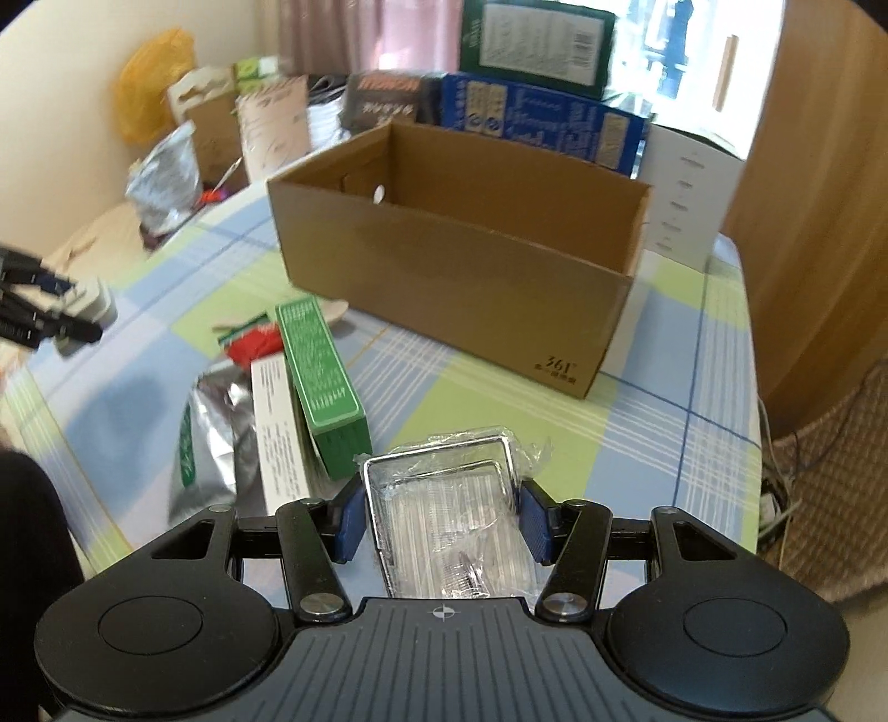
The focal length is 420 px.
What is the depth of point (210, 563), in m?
0.062
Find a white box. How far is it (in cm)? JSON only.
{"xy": [695, 176], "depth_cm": 37.9}
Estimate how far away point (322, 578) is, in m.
0.063
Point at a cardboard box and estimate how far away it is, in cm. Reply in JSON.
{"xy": [504, 251], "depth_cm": 26.5}
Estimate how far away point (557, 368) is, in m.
0.316
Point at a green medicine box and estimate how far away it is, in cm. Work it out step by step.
Pixel: (334, 412)
Endpoints: (298, 397), (348, 377)
Apparent size = sqrt((348 - 298)**2 + (397 - 377)**2) = 54 px
True size ~ 2.8 cm
Distance from the camera = focal length * true size / apparent size = 420 * 2.8 / 54 = 21.8 cm
